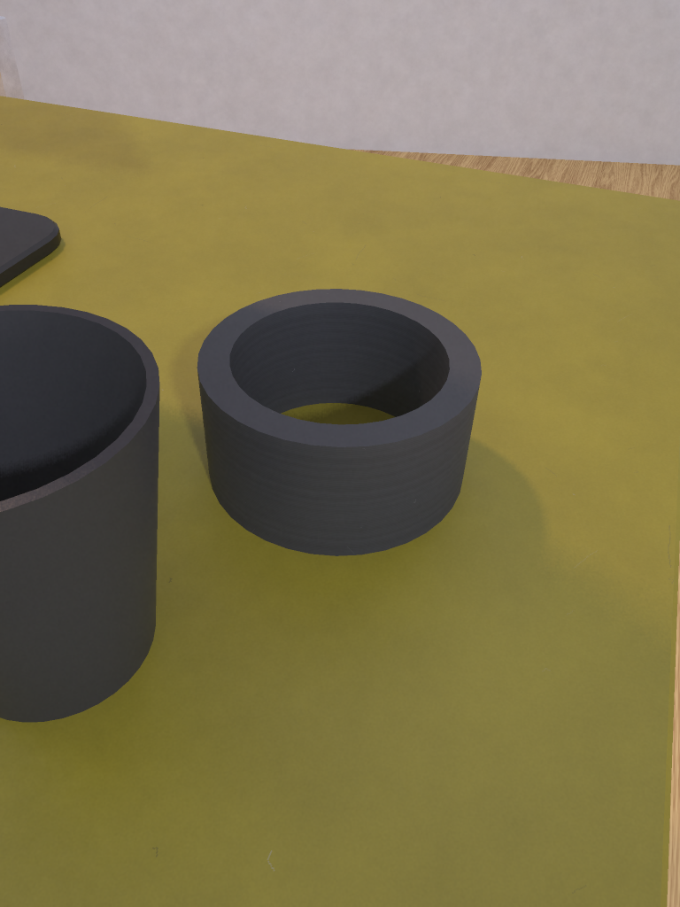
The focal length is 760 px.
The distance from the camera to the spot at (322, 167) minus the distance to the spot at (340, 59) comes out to -2.243 meters.
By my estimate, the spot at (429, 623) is 0.236 meters from the camera.
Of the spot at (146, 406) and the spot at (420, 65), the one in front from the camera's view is the spot at (146, 406).
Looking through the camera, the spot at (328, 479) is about 0.234 meters away.
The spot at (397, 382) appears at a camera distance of 0.305 meters.
